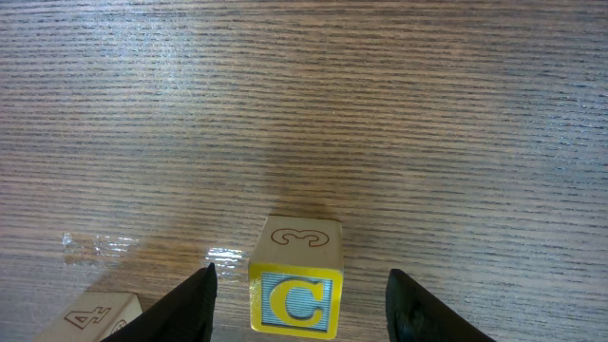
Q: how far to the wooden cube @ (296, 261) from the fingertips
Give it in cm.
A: 0.7 centimetres
